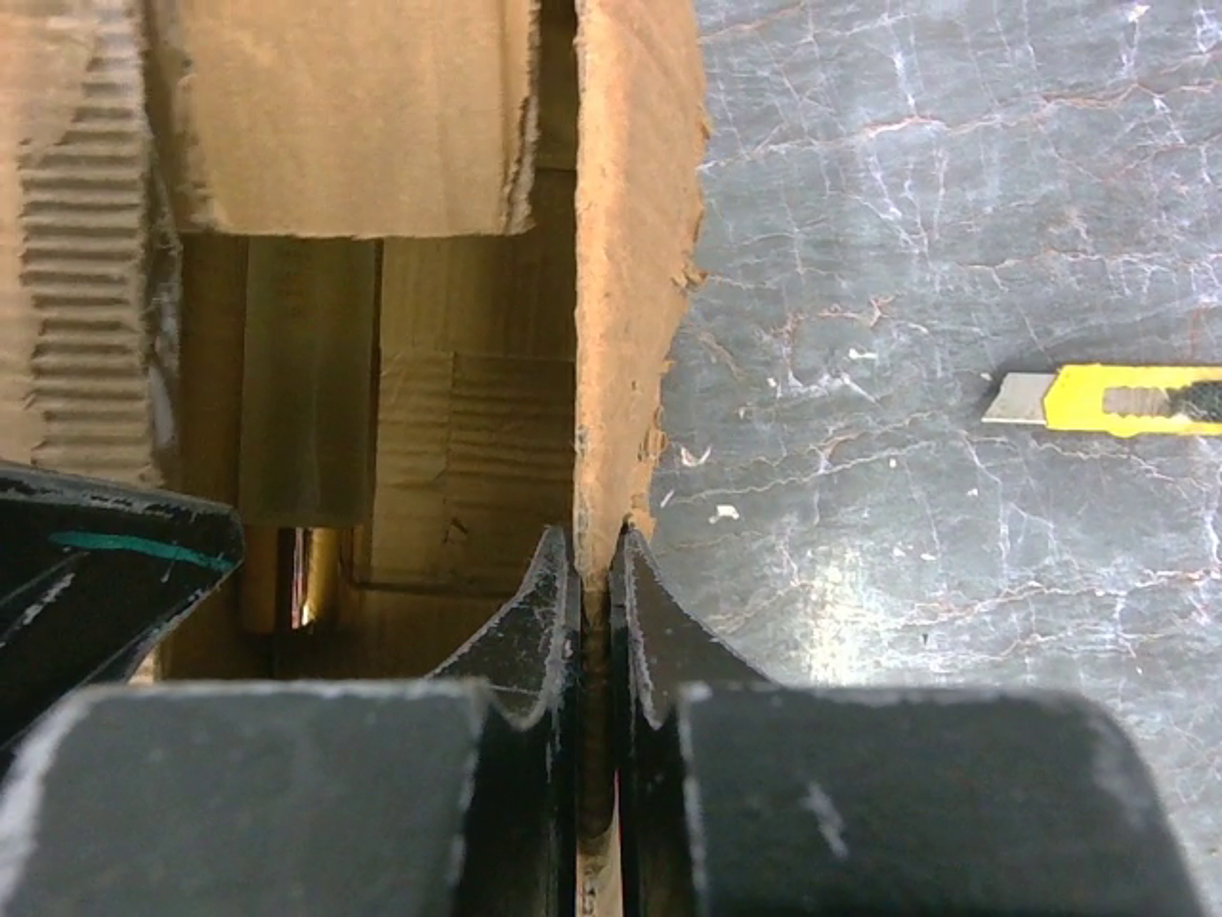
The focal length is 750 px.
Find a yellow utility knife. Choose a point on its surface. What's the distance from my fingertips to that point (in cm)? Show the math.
Where the fingertips would meet: pixel (596, 551), depth ≈ 14.9 cm
Yellow utility knife: pixel (1083, 400), depth ≈ 25.7 cm
Forward = object depth - fingertip depth = 25.7 - 14.9 = 10.8 cm
Right of the fingertips ≈ 16.7 cm
Down from the fingertips ≈ -3.9 cm
Total distance = √(forward² + right² + down²) = √(10.8² + 16.7² + (-3.9)²) = 20.3 cm
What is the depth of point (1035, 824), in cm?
3.1
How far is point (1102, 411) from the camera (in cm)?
25.6
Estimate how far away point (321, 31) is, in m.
0.127
